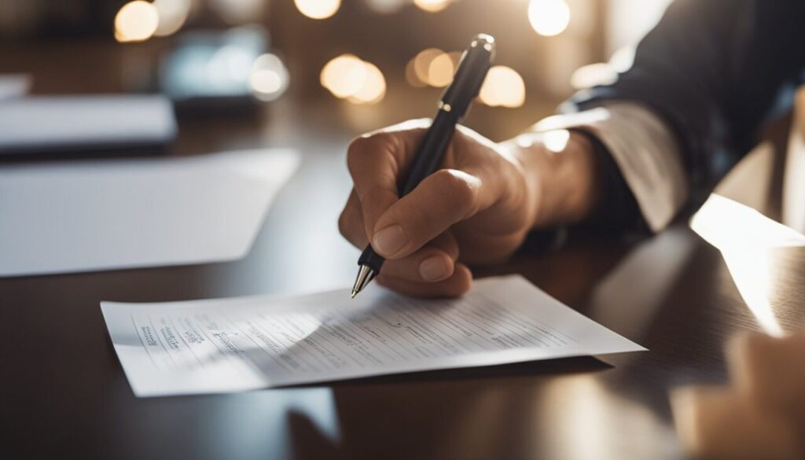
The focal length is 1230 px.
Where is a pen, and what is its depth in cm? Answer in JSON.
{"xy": [439, 135], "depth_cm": 59.9}
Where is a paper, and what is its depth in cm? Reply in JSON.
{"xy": [342, 336], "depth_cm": 51.7}
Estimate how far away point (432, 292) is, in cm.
56.8
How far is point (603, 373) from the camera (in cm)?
48.0
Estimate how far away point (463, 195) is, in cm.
54.6
